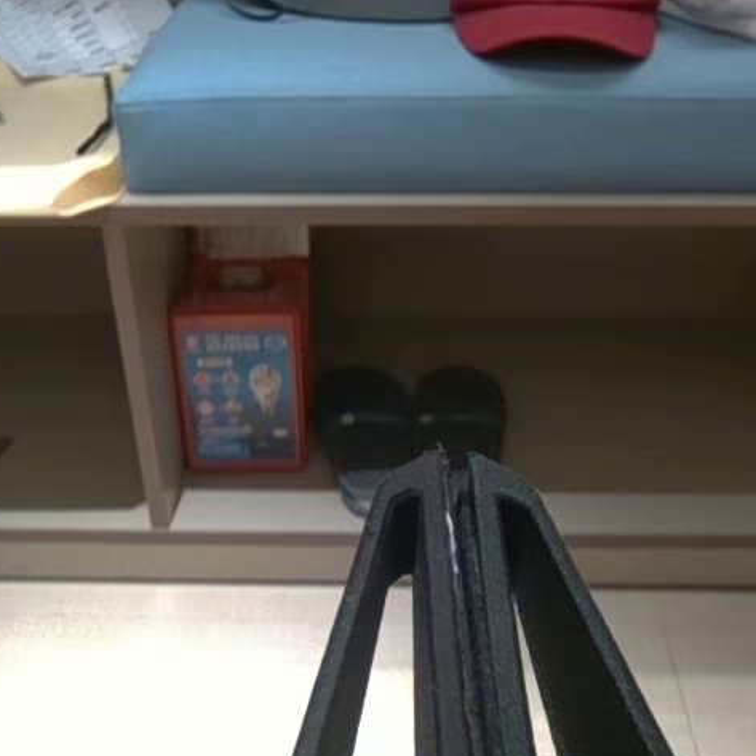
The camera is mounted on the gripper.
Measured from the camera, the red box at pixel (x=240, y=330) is 108.5 centimetres away.
